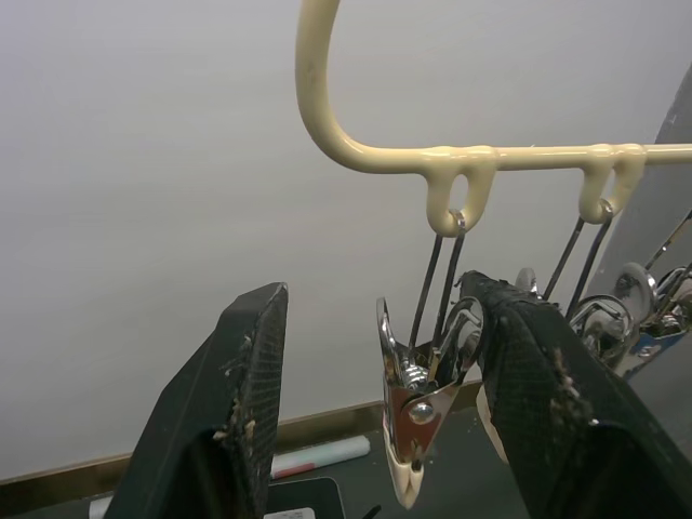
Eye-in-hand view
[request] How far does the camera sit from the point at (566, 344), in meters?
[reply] 0.070 m.
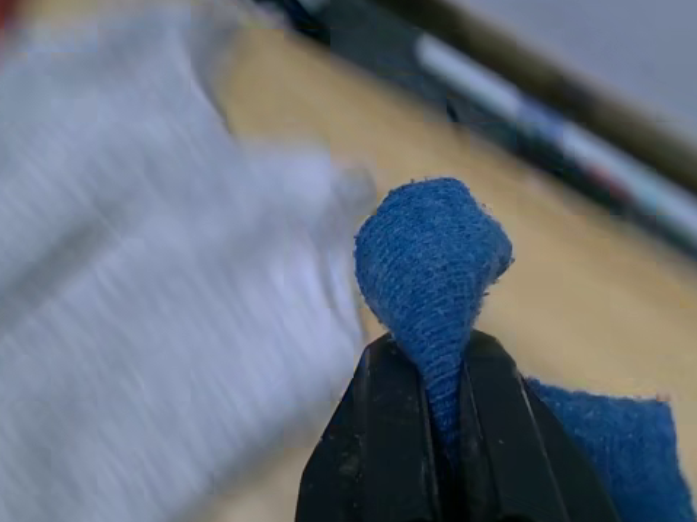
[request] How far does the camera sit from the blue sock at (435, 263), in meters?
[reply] 0.083 m.
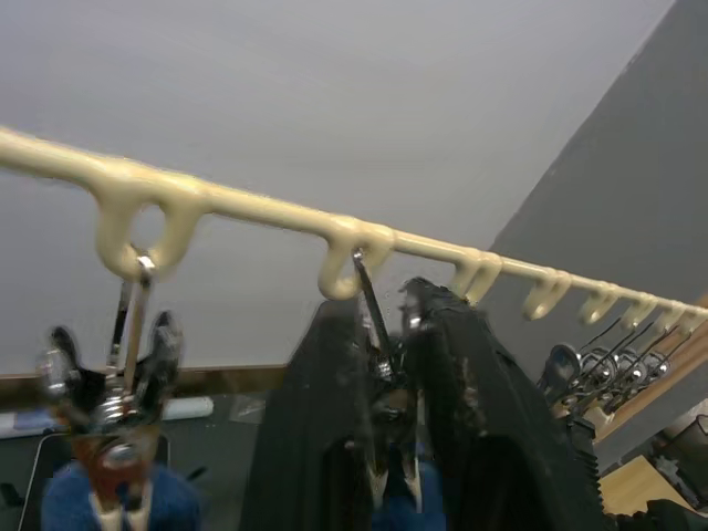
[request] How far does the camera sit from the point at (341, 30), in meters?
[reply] 0.630 m.
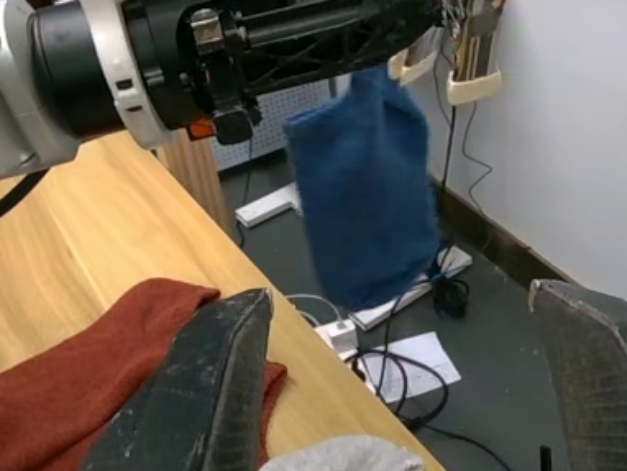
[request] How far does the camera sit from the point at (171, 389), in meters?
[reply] 0.073 m.
